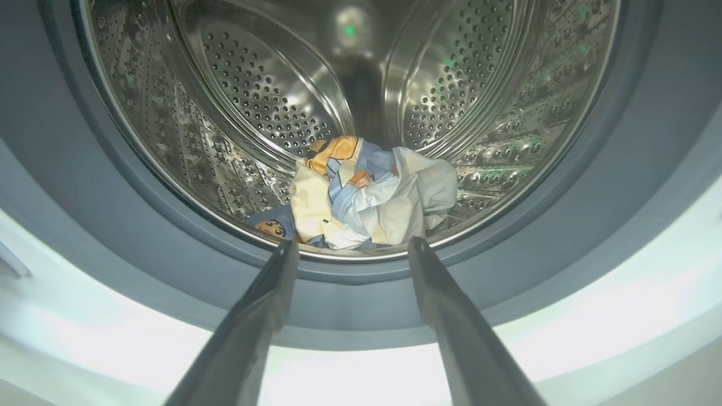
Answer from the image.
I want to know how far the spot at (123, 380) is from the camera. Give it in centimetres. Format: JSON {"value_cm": 18.9}
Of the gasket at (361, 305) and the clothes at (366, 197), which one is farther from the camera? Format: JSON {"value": "clothes"}
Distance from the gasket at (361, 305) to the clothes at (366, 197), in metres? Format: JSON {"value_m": 0.092}
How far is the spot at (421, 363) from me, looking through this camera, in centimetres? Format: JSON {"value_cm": 21.5}
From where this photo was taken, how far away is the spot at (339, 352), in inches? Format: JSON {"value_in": 8.1}
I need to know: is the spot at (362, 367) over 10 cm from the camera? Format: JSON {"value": true}
